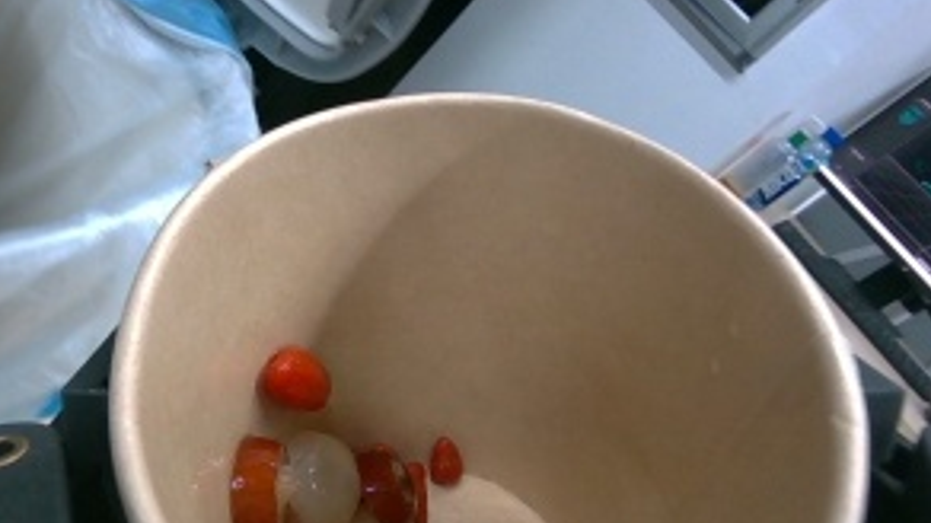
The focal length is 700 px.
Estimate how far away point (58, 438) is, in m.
0.069
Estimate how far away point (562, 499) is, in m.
0.132
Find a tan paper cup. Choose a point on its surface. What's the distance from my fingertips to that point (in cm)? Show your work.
Where the fingertips would meet: pixel (441, 304), depth ~ 11.2 cm
Tan paper cup: pixel (556, 310), depth ~ 11.5 cm
Forward = object depth - fingertip depth = 11.5 - 11.2 = 0.3 cm
Right of the fingertips ~ 1.9 cm
Down from the fingertips ~ 0.1 cm
Distance = sqrt(forward**2 + right**2 + down**2) = sqrt(0.3**2 + 1.9**2 + 0.1**2) = 1.9 cm
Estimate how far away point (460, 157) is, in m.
0.100
